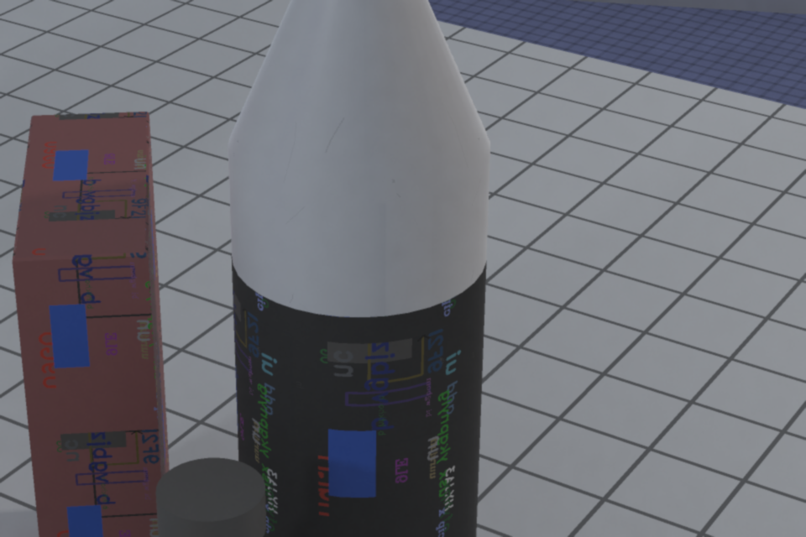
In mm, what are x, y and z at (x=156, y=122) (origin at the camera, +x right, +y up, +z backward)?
(-128, 76, -1017)

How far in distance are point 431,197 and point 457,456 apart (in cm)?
9.3

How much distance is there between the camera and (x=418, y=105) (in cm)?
53.6

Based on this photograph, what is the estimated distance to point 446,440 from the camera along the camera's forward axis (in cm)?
58.4

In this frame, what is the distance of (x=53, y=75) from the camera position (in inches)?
42.07

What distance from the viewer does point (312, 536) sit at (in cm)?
59.1

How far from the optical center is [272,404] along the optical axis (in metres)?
0.576

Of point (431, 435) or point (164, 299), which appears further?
point (164, 299)

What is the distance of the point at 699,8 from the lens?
358.7 cm

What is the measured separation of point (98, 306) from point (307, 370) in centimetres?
6.4

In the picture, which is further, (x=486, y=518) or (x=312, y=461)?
(x=486, y=518)

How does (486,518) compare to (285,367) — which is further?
(486,518)

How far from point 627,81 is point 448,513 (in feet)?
1.688

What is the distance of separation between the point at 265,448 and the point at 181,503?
2.31 inches

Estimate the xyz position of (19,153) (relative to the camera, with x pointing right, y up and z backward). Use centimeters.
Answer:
(-19.2, 5.8, -98.2)

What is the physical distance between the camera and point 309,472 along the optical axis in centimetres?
58.0

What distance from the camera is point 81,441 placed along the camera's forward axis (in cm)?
59.1
